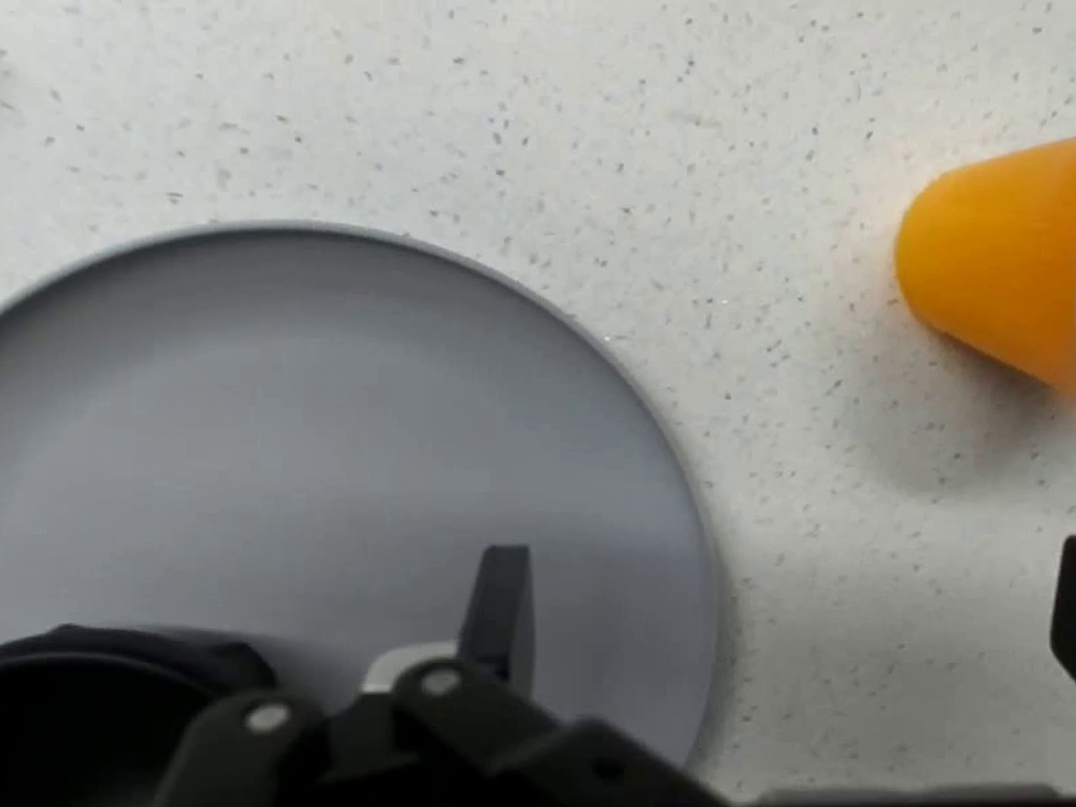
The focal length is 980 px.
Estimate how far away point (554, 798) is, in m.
0.087
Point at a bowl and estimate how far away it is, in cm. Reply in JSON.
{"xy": [2, 800], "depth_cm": 26.0}
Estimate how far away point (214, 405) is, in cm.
29.4
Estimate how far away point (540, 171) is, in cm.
29.8
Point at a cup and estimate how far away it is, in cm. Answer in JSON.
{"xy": [1004, 239], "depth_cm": 25.0}
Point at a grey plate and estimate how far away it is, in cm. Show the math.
Position in the image: (282, 401)
Edges: (274, 666), (291, 225)
Span in the image = √((291 − 274)² + (666 − 225)²) = 441 px
Physical span ≈ 14.2 cm
Depth = focal length × physical span / span in the image = 980 × 14.2 / 441 = 31.6 cm
